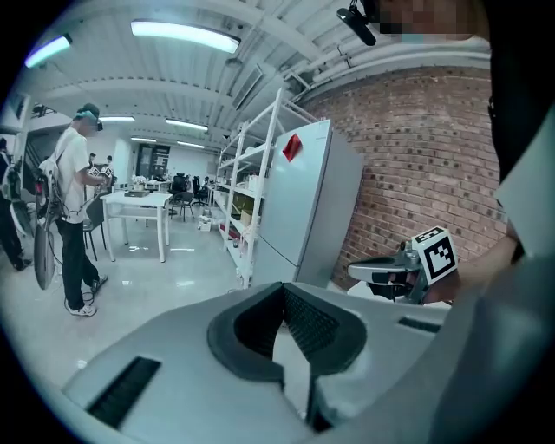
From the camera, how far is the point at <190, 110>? Roughly 2.39 metres
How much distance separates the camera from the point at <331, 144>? Roughly 0.64 metres
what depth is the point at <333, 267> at Roughly 1.10 metres
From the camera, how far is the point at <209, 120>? Roughly 3.02 metres
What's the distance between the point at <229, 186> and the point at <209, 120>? Roughly 2.86 metres
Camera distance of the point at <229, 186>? Roughly 1.99 metres
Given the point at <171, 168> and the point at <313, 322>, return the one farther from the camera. The point at <171, 168>
